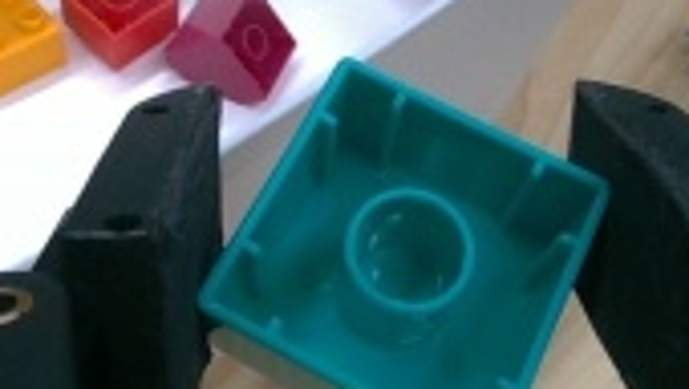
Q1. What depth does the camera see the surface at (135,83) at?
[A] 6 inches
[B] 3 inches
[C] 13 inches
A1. [C] 13 inches

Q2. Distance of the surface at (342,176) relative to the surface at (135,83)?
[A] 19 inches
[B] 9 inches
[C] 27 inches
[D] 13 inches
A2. [B] 9 inches

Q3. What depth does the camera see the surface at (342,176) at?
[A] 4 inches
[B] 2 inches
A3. [A] 4 inches

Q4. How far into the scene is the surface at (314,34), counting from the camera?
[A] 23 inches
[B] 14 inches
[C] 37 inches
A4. [B] 14 inches

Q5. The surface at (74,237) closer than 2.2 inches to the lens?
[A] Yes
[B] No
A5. [B] No

